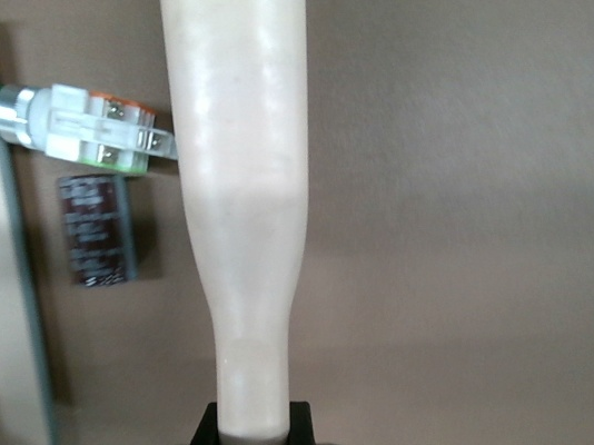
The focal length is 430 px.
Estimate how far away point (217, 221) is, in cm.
12.5
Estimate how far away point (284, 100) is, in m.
0.120
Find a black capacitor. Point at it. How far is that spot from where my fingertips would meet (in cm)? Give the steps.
Where the fingertips would meet: pixel (258, 425), depth ≈ 16.4 cm
Black capacitor: pixel (95, 199), depth ≈ 19.8 cm
Ahead = object depth - fingertip depth = 19.8 - 16.4 = 3.4 cm
Right of the fingertips ≈ -7.7 cm
Down from the fingertips ≈ -9.2 cm
Distance = √(ahead² + right² + down²) = √(3.4² + (-7.7)² + (-9.2)²) = 12.5 cm
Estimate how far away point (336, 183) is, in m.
0.206
